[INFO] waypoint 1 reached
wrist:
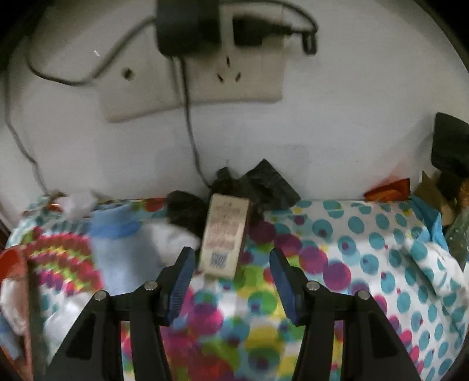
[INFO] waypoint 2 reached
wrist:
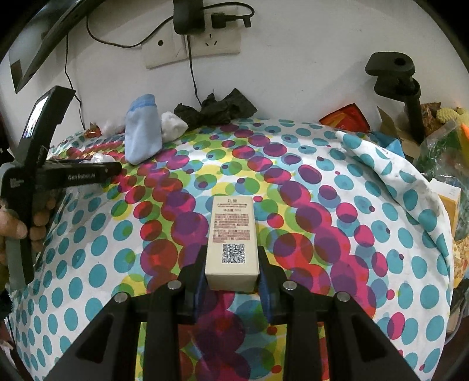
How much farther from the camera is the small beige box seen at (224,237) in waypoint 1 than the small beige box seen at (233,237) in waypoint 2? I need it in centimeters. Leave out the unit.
2.4
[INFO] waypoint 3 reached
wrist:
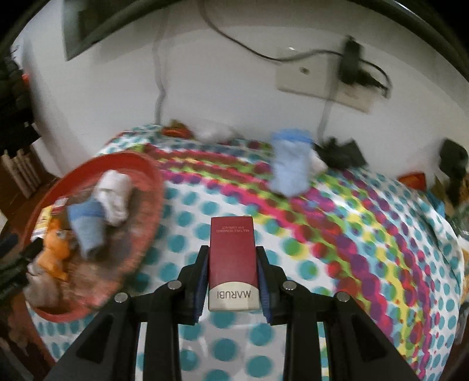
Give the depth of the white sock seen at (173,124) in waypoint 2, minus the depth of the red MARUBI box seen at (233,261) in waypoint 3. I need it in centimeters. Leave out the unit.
12.2
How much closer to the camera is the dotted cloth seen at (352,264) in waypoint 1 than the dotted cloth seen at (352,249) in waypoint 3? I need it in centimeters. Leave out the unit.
4.4
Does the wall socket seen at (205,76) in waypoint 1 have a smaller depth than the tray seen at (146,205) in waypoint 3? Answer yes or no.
Yes.
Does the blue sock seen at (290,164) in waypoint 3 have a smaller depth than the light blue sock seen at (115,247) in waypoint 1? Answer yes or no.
No.
